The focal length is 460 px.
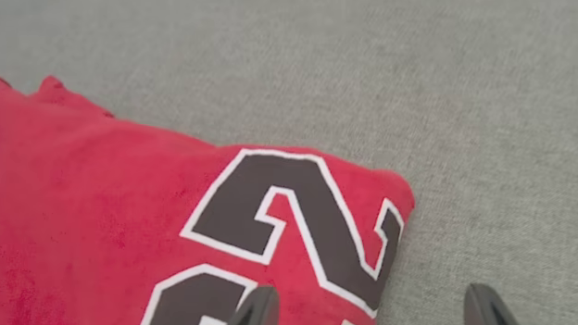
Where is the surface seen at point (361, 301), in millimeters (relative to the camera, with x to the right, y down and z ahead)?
(23, 45, 143)

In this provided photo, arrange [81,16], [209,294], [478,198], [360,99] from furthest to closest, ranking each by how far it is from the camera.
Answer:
[81,16], [360,99], [478,198], [209,294]

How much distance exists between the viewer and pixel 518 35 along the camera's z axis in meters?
0.260

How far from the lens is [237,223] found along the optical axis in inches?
5.99

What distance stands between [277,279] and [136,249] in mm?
46

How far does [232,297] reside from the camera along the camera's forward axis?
5.47 inches

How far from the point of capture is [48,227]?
16.4cm

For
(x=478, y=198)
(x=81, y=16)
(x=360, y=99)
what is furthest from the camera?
(x=81, y=16)

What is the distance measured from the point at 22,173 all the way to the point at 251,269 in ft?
0.296

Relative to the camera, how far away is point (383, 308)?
16.6 cm

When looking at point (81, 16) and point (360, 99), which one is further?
point (81, 16)

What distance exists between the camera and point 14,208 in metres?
0.170

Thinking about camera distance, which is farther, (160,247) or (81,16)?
(81,16)

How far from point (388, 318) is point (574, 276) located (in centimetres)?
7.3

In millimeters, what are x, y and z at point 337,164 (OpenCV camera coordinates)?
(17, 1, 168)

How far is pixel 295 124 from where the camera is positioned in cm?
24.4

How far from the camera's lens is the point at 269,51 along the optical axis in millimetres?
293

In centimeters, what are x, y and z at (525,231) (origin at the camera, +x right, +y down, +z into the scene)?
(9.5, 2.6, 17.2)

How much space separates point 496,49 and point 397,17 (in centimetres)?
6.7

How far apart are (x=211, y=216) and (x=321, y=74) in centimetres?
13.7

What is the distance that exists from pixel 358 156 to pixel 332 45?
0.297ft

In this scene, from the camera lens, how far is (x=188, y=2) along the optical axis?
1.184 ft
